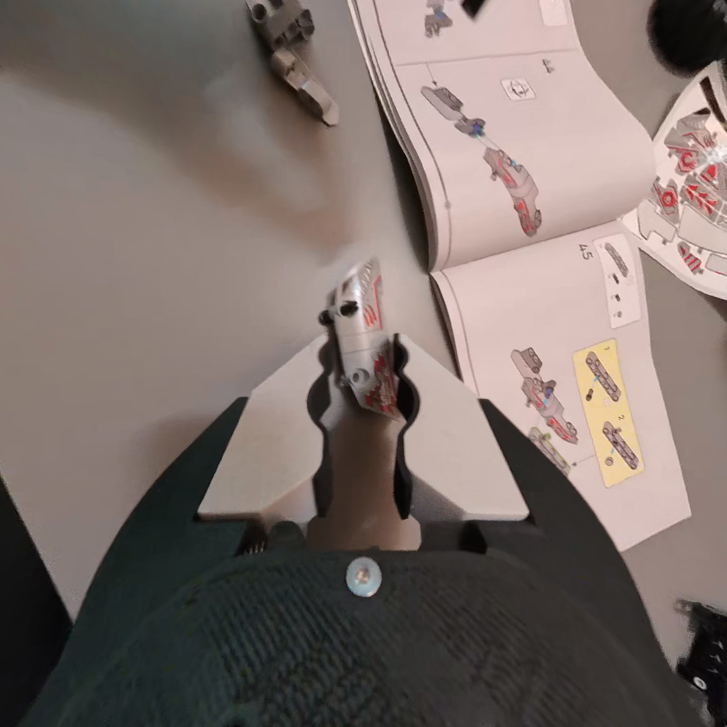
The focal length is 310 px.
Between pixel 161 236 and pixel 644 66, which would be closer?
pixel 161 236

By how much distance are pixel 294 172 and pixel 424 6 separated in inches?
4.54

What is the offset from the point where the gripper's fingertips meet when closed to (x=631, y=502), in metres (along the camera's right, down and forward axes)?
(0.167, 0.101, 0.037)

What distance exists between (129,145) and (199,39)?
61mm

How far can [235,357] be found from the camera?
0.485 ft

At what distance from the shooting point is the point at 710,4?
0.547 feet

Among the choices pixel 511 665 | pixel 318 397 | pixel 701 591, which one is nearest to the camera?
pixel 511 665

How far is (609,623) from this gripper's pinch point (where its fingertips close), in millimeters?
125

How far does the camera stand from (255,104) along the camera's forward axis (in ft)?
0.487

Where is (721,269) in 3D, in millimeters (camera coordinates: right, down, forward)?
(232, -61, 197)

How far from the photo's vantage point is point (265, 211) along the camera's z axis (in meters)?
0.150

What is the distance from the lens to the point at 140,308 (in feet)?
0.460

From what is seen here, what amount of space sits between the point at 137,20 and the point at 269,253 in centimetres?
11.7

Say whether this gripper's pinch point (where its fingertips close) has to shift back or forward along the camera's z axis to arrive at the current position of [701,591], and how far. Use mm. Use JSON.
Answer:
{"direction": "forward", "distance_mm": 48}

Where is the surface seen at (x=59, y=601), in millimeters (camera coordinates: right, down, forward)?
(-151, 118, 151)

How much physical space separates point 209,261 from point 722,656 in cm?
37.1

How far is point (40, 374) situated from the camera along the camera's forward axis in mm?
133

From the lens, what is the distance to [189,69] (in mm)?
143

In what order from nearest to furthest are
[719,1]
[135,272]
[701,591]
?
[135,272], [719,1], [701,591]

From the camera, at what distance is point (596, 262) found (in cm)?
17.7

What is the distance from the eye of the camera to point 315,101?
0.147 m

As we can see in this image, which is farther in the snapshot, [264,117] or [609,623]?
[264,117]

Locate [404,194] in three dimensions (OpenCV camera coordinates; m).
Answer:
(0.022, -0.090, 0.163)

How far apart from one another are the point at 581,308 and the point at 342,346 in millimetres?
144

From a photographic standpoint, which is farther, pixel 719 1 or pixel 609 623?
pixel 719 1

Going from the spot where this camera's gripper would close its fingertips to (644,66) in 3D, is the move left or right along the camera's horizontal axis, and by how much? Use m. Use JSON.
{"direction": "right", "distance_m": 0.175}

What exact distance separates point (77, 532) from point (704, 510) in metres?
0.359
